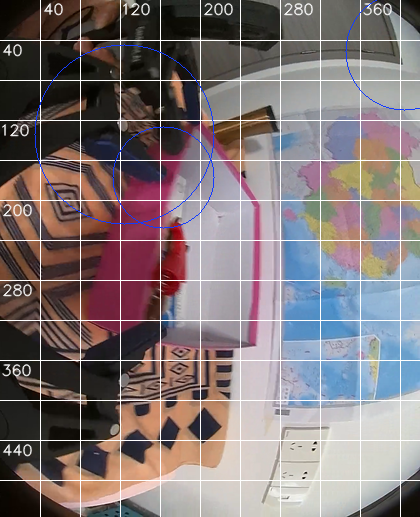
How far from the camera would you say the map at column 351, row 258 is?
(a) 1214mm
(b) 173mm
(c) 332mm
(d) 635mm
c
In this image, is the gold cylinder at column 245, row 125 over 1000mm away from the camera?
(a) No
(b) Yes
a
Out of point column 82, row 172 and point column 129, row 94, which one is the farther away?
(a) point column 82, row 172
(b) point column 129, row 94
b
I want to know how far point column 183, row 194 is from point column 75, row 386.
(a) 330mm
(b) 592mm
a
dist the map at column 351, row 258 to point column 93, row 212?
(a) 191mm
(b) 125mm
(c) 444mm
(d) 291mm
c
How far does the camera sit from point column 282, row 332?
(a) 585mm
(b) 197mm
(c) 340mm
c
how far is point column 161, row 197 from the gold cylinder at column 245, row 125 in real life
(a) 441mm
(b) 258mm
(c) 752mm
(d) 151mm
a
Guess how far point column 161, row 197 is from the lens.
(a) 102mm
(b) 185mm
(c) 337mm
b
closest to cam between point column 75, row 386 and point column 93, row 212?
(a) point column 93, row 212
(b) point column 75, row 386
b
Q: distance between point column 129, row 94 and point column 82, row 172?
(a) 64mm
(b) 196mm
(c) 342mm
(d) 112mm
b
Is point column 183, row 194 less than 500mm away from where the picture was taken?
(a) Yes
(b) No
a
